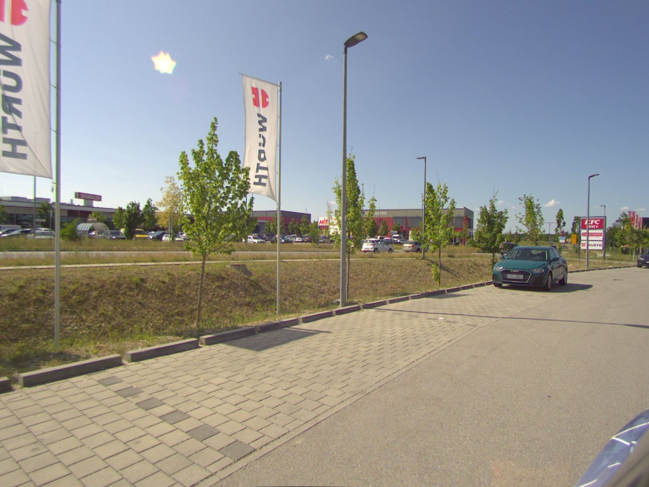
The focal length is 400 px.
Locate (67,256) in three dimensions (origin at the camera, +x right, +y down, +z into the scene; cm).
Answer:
(-1024, 50, 1543)

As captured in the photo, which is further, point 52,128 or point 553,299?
point 553,299

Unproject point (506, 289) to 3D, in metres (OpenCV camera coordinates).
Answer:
(5.83, 1.43, 13.32)

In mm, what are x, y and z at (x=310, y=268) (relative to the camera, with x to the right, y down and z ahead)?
(-699, 1138, 19479)

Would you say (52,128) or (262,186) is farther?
(262,186)

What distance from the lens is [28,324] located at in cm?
919

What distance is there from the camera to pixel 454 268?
95.0ft

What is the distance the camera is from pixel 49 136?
27.8 feet

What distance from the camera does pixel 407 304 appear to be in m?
9.90

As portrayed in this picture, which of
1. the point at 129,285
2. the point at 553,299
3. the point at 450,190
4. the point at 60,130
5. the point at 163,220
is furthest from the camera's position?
the point at 163,220

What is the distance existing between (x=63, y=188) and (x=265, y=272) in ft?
29.0

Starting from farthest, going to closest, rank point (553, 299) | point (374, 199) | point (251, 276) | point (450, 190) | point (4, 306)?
point (450, 190) > point (374, 199) > point (251, 276) > point (553, 299) > point (4, 306)

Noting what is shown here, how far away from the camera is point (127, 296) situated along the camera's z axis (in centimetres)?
1156

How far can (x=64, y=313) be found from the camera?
1004 centimetres

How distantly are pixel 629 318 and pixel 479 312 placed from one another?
274 centimetres

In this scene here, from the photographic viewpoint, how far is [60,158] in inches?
336

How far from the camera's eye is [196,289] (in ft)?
43.3

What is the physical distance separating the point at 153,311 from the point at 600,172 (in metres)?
28.3

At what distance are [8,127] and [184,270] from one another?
22.7 feet

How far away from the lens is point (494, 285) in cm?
1442

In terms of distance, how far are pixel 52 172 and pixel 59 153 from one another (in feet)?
1.40

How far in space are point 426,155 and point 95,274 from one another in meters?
23.5

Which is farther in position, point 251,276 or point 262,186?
point 251,276
